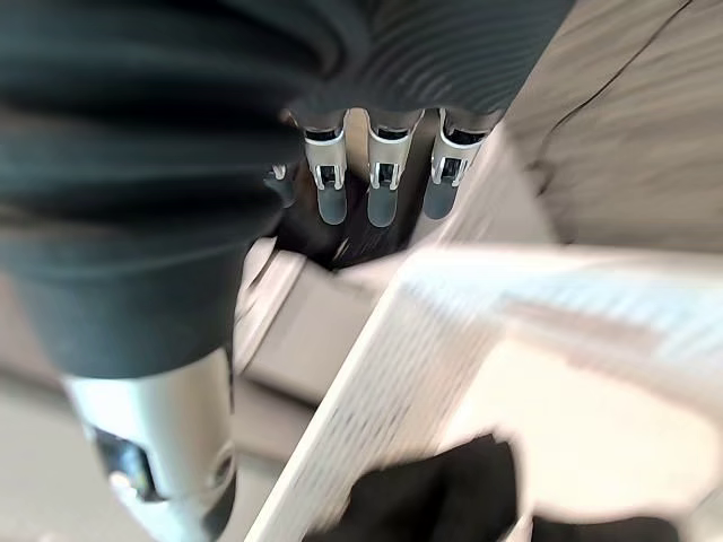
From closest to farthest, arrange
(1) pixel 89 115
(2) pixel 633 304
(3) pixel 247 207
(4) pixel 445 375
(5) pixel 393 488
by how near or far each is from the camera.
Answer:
(1) pixel 89 115 → (3) pixel 247 207 → (5) pixel 393 488 → (2) pixel 633 304 → (4) pixel 445 375

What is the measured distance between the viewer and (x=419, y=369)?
0.375 meters

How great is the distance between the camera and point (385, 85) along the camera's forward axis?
6.5cm

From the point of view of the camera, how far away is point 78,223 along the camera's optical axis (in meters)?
0.050

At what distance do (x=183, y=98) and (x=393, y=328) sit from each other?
0.319 m

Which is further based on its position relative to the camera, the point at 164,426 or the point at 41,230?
the point at 164,426

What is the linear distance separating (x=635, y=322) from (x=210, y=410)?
0.292 meters

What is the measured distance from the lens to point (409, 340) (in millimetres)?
362

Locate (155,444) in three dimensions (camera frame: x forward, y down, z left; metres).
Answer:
(0.076, 0.036, 0.044)

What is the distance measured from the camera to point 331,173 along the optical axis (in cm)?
16.7

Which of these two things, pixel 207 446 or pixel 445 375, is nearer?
pixel 207 446

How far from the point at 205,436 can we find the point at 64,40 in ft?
0.257

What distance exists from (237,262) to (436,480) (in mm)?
106

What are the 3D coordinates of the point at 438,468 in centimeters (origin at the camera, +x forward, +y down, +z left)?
(12.5, 6.7, -3.2)

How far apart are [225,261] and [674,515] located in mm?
360

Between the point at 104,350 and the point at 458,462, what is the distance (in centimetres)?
11.7

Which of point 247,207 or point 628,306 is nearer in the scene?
point 247,207

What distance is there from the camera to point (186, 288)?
0.065 metres

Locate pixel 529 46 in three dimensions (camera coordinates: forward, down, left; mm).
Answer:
(64, -45, -33)

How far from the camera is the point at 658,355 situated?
25.6cm

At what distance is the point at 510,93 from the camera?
0.076 metres

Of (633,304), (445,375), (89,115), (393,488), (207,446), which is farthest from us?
(445,375)

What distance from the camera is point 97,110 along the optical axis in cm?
4.2
